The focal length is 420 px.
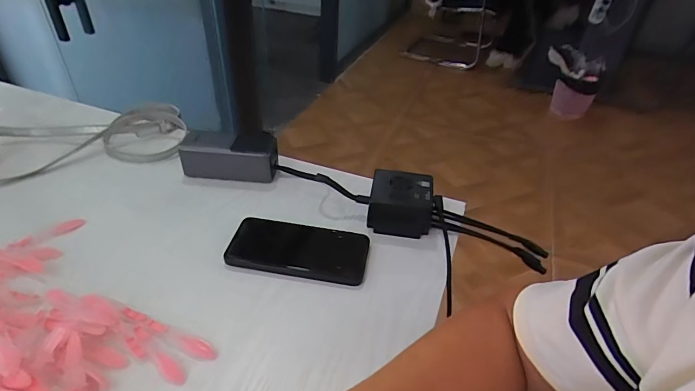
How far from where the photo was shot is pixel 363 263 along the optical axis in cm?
48.1

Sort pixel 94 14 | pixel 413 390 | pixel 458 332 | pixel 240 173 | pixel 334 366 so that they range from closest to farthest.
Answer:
pixel 413 390, pixel 458 332, pixel 334 366, pixel 240 173, pixel 94 14

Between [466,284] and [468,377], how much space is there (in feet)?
4.217

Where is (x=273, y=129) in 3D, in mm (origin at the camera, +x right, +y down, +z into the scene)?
(-416, -370, 2342)

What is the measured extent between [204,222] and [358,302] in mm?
224

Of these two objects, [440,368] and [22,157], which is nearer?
[440,368]

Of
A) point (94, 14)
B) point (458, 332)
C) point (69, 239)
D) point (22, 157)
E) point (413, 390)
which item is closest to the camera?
point (413, 390)

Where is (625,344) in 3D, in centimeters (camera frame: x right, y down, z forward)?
(16.5, 8.9, 24.7)

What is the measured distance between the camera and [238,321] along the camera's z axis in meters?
0.420

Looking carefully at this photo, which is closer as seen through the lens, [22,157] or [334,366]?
[334,366]

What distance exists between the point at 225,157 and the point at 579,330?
463 millimetres

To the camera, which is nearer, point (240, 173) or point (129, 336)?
point (129, 336)

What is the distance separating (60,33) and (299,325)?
1965 millimetres

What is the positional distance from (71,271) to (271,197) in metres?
0.243

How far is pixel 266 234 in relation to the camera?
1.653ft

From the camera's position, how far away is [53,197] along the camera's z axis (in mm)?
545

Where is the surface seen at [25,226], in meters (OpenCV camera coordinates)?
(-0.405, 0.038, 0.523)

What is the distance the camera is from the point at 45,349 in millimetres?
353

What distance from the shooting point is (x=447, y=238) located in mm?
525

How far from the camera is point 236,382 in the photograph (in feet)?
1.204

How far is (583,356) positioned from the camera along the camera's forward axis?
0.279 metres

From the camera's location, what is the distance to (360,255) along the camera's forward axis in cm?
49.1

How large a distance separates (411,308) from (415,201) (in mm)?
130
